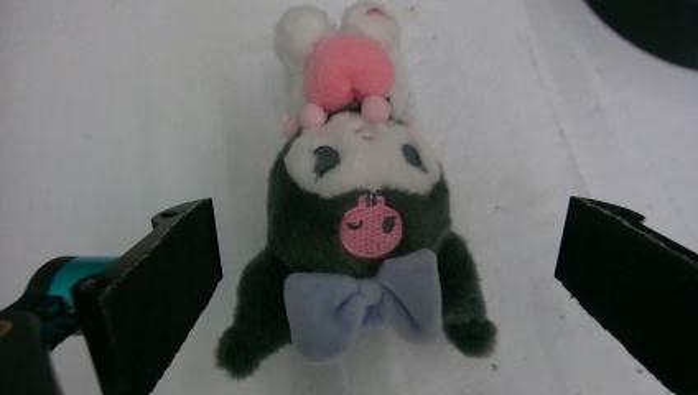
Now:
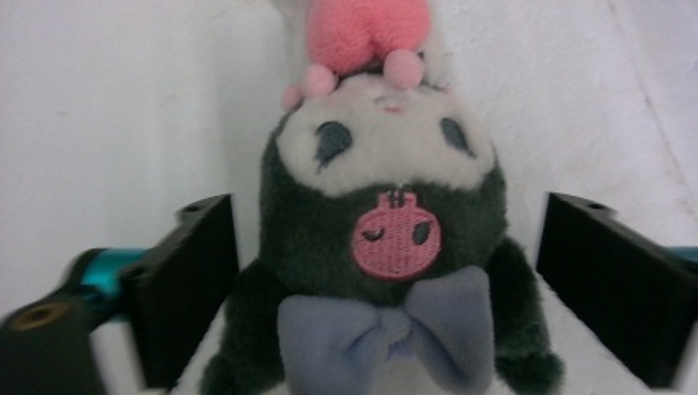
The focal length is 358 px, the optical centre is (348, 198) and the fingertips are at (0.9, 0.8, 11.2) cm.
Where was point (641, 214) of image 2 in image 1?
[558, 219]
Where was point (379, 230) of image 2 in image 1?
[359, 221]
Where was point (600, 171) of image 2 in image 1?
[527, 187]
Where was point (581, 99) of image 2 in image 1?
[513, 131]
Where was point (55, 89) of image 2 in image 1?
[79, 115]
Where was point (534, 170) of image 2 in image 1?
[477, 185]
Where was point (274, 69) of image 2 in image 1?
[271, 102]
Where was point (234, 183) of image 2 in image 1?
[235, 195]
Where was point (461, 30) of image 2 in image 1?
[421, 75]
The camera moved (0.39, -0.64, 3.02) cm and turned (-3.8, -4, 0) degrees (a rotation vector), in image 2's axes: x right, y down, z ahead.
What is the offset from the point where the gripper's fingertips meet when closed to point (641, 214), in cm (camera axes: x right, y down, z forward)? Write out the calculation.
Match in image 1: (558, 219)
Lens distortion: small
With the camera's turn undone = (558, 219) rotated by (3.8, 4, 0) degrees = (593, 196)
Shift in x = 593 - 641 = -48 px
Pixels from centre = 593 - 348 = 245 px
Depth = (focal length * move right - pixels from centre * move ahead) / shift = (358 * 0.39 - 245 * 3.02) / (-48) = (139.62 - 739.9) / (-48) = -600.28 / (-48) = 12.5 cm
Right of the camera = (x - centre x) * depth / focal length = (641 - 348) * 12.5 / 358 = 10.2 cm
Down from the camera = (y - centre y) * depth / focal length = (214 - 198) * 12.5 / 358 = 0.6 cm
From the fingertips = (right, down, depth) - fingertips = (10.2, 0.6, 12.5) - (0.9, 0.8, 11.2) = (9.3, -0.2, 1.3) cm
If I closed now, would that point be between the fingertips? no
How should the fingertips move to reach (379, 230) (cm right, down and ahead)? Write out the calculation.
Match in image 1: (359, 221)
Lens distortion: small
With the camera's turn undone = (359, 221) rotated by (3.8, 4, 0) degrees = (384, 197)
Shift in y = 197 - 230 = -33 px
Pixels from centre = 197 - 198 = -1 px
Depth = (focal length * move down - pixels from centre * move ahead) / shift = (358 * (-0.64) - (-1) * 3.02) / (-33) = (-229.12 - (-3.02)) / (-33) = -226.1 / (-33) = 6.9 cm
Right of the camera = (x - centre x) * depth / focal length = (379 - 348) * 6.9 / 358 = 0.6 cm
Down from the camera = (y - centre y) * depth / focal length = (230 - 198) * 6.9 / 358 = 0.6 cm
From the fingertips = (right, down, depth) - fingertips = (0.6, 0.6, 6.9) - (0.9, 0.8, 11.2) = (-0.3, -0.2, -4.3) cm
If I closed now, would that point be between the fingertips? maybe
